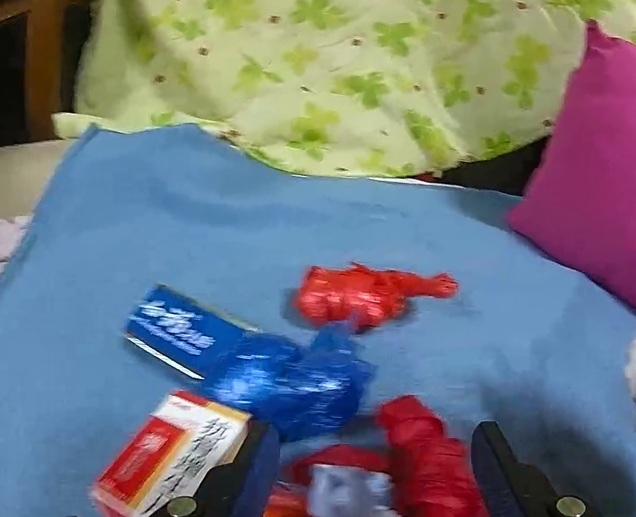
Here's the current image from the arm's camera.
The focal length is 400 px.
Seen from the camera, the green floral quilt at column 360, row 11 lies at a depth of 827 mm.
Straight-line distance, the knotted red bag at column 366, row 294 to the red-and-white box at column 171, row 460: 189 mm.
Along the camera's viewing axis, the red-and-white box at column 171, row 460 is 162 mm out.
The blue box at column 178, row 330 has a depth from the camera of 265 mm.
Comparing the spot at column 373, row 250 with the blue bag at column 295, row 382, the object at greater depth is the spot at column 373, row 250.
